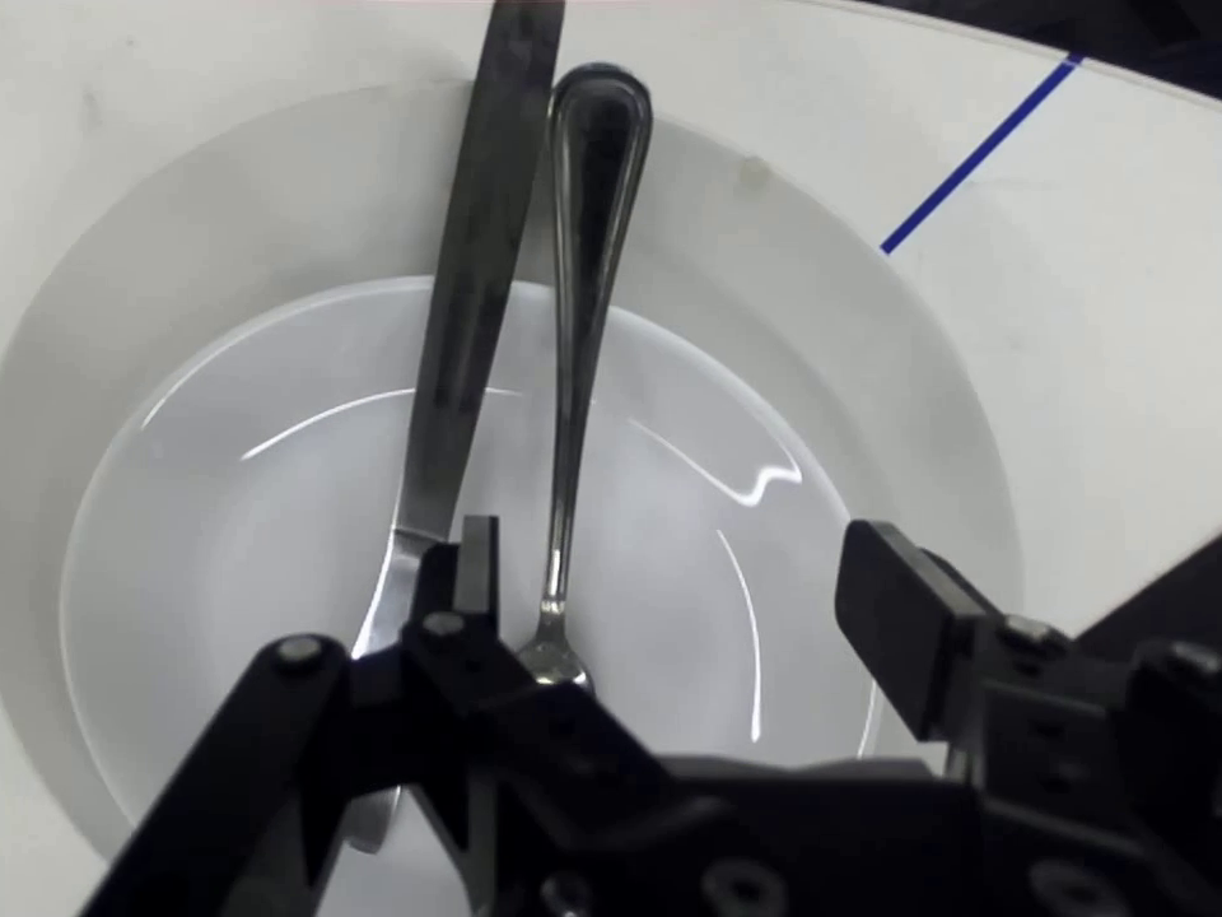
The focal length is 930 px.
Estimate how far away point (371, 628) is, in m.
0.221
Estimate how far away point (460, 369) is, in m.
0.191
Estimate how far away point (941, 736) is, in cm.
14.1
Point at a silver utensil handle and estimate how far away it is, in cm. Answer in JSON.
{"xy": [601, 99], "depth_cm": 16.4}
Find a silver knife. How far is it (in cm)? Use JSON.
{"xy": [499, 148], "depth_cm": 17.2}
